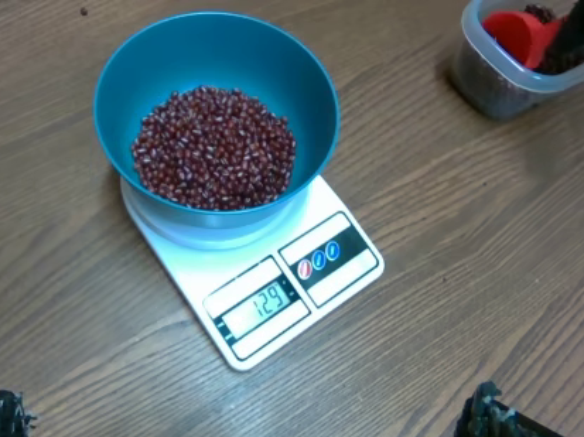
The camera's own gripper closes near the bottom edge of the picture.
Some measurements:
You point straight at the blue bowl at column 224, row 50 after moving 2 cm to the left and 6 cm up.
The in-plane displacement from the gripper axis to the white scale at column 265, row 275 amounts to 1 cm to the right and 10 cm down.
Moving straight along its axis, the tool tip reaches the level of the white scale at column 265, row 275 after 24 cm.
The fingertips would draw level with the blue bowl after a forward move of 32 cm.
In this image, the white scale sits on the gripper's right.
